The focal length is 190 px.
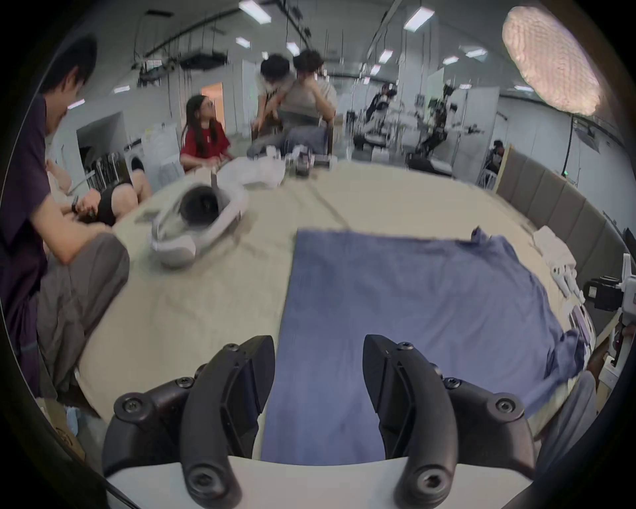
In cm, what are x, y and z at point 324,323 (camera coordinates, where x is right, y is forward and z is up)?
(0.8, 25.1, -9.5)

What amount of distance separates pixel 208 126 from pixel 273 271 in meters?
1.45

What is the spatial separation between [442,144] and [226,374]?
452.8 cm

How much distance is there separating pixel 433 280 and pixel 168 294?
0.50 m

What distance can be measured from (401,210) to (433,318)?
1.148ft

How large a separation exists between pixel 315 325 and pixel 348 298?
0.223 ft

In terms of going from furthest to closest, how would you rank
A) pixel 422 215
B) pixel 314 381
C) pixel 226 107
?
1. pixel 226 107
2. pixel 422 215
3. pixel 314 381

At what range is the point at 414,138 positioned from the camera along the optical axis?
3651 mm

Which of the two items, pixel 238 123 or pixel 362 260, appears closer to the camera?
pixel 362 260

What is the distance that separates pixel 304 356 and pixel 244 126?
7.13 meters

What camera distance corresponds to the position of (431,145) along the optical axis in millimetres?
2061

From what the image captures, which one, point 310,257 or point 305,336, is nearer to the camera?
point 305,336

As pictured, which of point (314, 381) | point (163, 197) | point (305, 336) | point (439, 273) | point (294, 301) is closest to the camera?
point (314, 381)

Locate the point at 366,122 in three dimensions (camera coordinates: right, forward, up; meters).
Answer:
(1.034, 3.293, 2.849)

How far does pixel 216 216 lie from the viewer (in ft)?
1.47

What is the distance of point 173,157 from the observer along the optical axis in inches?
64.05

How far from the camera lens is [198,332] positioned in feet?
0.74

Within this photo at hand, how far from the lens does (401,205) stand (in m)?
0.54

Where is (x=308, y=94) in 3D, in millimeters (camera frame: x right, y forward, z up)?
(-76, 1079, 1212)

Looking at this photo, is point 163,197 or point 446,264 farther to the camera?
point 163,197

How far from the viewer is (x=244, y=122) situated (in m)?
5.02

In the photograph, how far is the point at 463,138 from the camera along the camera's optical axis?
7.160 ft

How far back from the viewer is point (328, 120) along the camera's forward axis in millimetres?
1209
